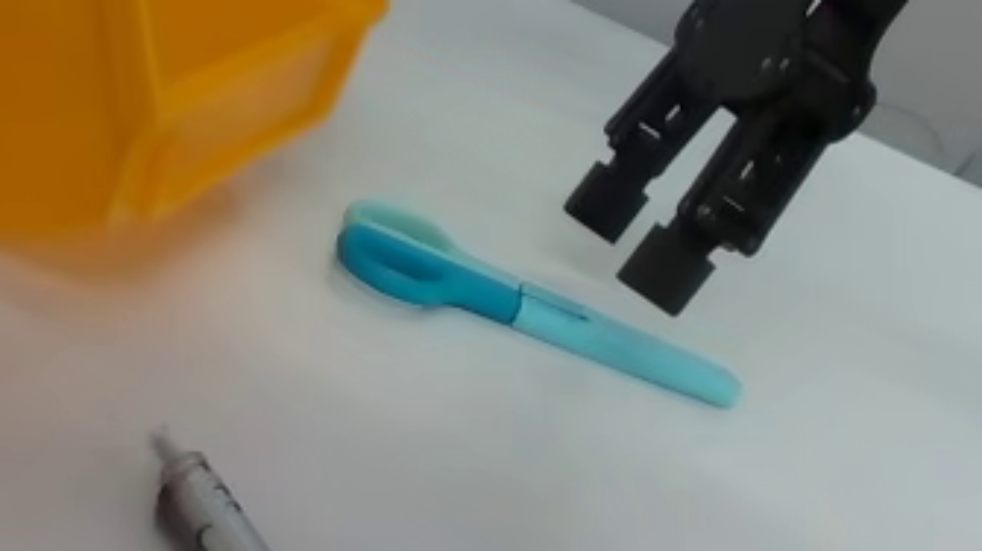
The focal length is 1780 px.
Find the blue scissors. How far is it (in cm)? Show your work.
Pixel: (394, 250)
Edges: (343, 226), (682, 395)
Size in the image = sqrt((682 - 343)**2 + (395 - 226)**2) = 379 px
True size ~ 10.6 cm
Depth = focal length * true size / size in the image = 1780 * 10.6 / 379 = 49.8 cm
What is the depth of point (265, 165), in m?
0.53
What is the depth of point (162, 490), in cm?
36.3
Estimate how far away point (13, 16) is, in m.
0.40
